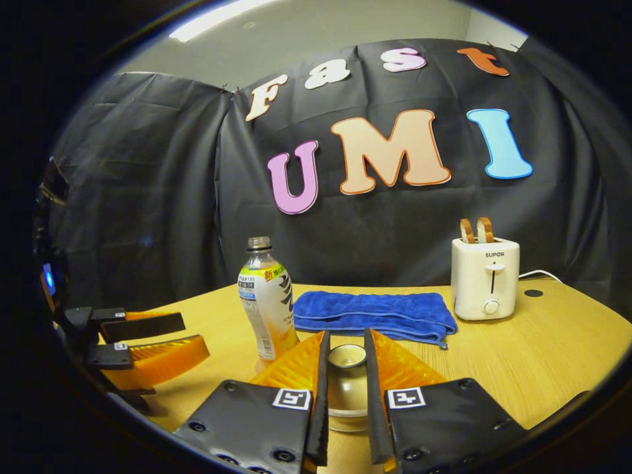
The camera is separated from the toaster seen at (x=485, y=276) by 0.29 m.
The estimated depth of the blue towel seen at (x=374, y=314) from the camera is 0.37 m.
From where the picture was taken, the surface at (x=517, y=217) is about 0.42 m away.
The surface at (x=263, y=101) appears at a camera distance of 1.08 m.
